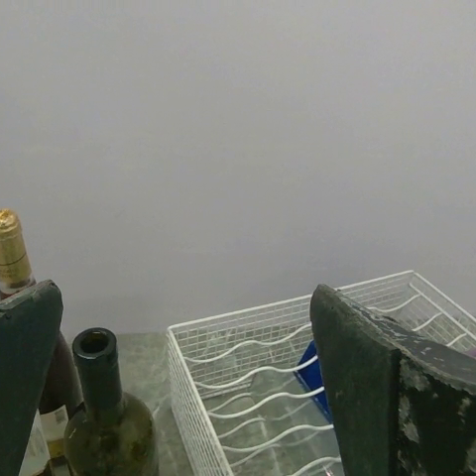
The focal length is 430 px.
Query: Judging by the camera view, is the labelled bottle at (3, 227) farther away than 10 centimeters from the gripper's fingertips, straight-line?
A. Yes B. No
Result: A. Yes
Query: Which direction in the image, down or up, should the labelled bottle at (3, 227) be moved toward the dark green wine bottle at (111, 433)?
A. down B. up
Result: A. down
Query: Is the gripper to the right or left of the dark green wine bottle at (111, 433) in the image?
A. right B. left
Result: A. right
